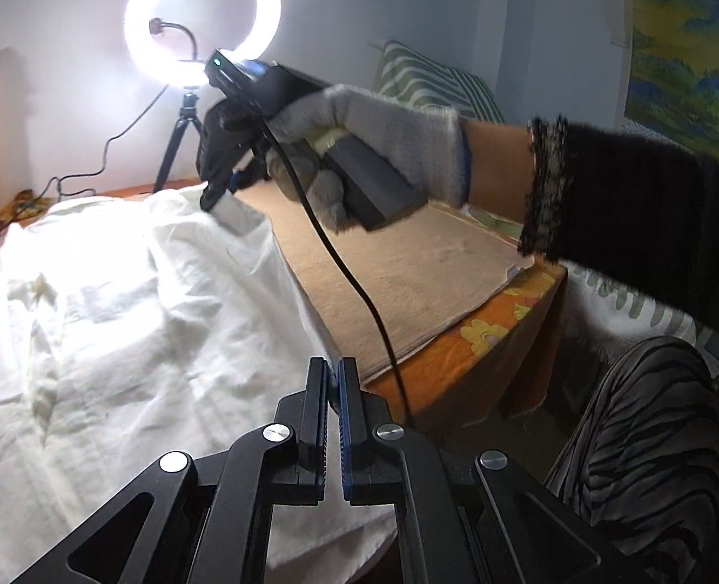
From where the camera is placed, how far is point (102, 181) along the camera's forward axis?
0.476 m

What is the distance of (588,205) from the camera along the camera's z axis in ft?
0.480

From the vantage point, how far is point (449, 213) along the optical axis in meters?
0.658

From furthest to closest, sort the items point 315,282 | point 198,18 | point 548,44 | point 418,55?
point 548,44 → point 418,55 → point 198,18 → point 315,282

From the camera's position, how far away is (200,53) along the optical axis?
0.423 meters

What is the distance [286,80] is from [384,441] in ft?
0.675

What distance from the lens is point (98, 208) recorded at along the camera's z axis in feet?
1.270

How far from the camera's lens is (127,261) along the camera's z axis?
292mm

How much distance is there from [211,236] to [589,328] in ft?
2.107

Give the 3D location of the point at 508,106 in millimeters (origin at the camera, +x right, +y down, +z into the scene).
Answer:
(627, -747, 1111)

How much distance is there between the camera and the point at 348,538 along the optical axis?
0.140 meters

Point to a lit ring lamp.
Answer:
(202, 14)

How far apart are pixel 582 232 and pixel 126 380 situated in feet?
0.978

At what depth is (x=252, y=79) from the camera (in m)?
0.186

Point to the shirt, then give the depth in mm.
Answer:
(123,311), 235 mm

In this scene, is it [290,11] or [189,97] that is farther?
[290,11]

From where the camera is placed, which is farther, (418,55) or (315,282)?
(418,55)

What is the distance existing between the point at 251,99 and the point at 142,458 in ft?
0.775

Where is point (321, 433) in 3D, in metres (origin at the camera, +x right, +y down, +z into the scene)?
(-0.010, 0.038, 0.084)
